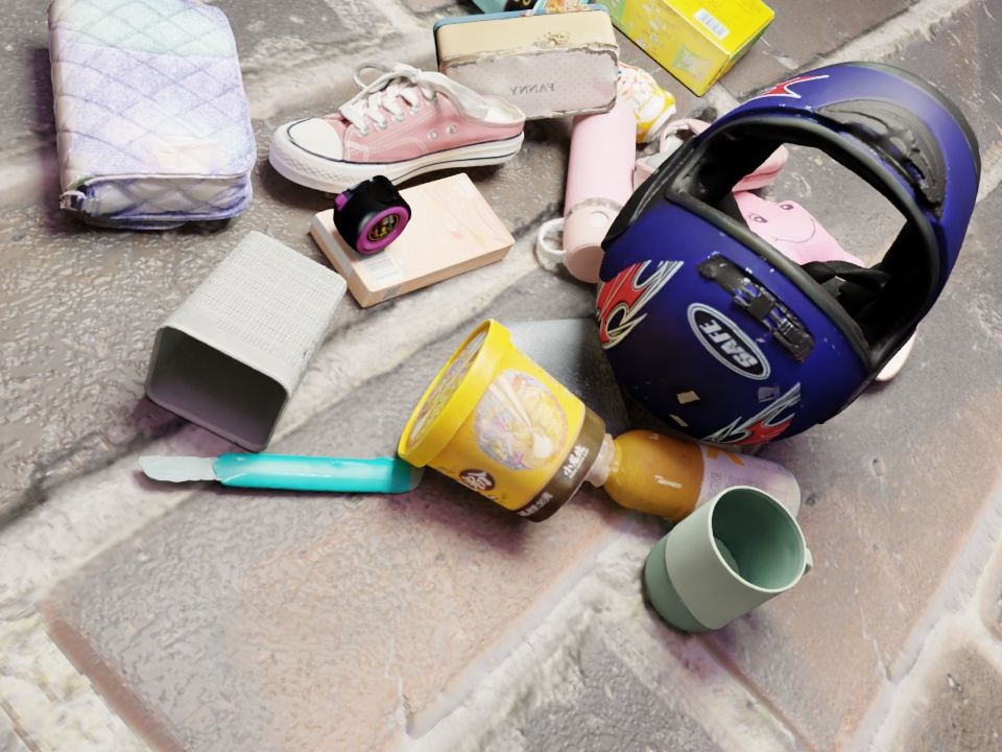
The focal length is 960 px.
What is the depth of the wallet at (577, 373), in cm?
80.6
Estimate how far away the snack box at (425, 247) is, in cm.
81.0
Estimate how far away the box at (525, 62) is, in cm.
90.5
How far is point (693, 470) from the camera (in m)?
0.740
